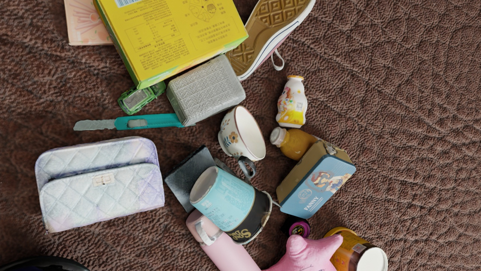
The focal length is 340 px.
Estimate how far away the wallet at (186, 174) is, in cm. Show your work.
Opposite edges: (175, 196), (215, 163)
Physical size across the line of sight ≈ 9.8 cm
Size in the image = sqrt((215 - 175)^2 + (196 - 163)^2) = 52 px
Distance from the camera = focal length * physical size / size in the image = 340 * 9.8 / 52 = 64.1 cm
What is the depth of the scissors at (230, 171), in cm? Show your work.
Opposite edges: (213, 158), (279, 207)
Physical size across the line of sight ≈ 16.1 cm
Size in the image = sqrt((279 - 213)^2 + (207 - 158)^2) = 82 px
Distance from the camera = focal length * physical size / size in the image = 340 * 16.1 / 82 = 66.8 cm
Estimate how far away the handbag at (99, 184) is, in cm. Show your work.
Opposite edges: (38, 193), (160, 171)
Physical size across the line of sight ≈ 20.8 cm
Size in the image = sqrt((160 - 38)^2 + (193 - 171)^2) = 124 px
Distance from the camera = focal length * physical size / size in the image = 340 * 20.8 / 124 = 57.0 cm
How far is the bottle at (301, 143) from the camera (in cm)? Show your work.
Opposite edges: (275, 127), (336, 152)
Physical size across the line of sight ≈ 14.4 cm
Size in the image = sqrt((336 - 275)^2 + (152 - 127)^2) = 66 px
Distance from the camera = focal length * physical size / size in the image = 340 * 14.4 / 66 = 74.2 cm
